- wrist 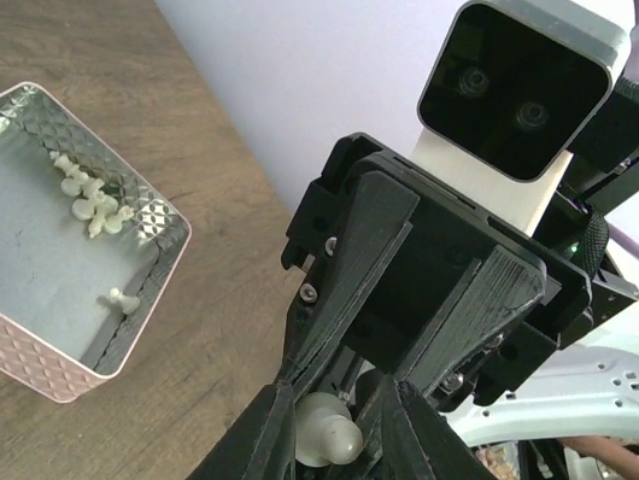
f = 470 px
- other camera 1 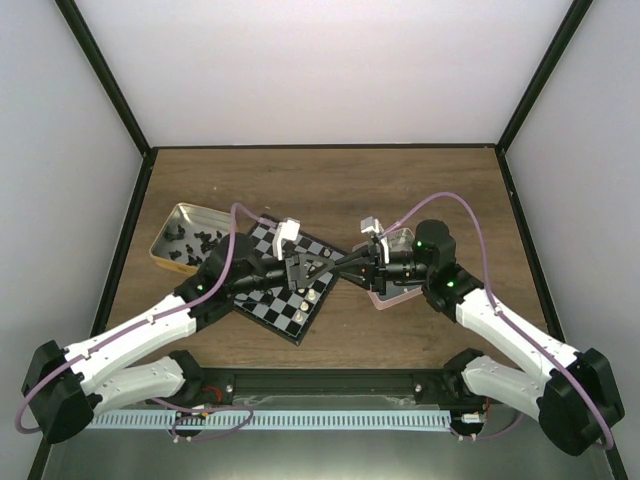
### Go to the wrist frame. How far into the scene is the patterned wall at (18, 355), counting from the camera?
286 mm.

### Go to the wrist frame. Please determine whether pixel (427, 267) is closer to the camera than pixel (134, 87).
Yes.

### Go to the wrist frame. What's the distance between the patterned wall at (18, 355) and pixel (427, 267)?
259 mm.

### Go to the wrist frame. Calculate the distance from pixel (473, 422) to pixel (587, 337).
135 mm.

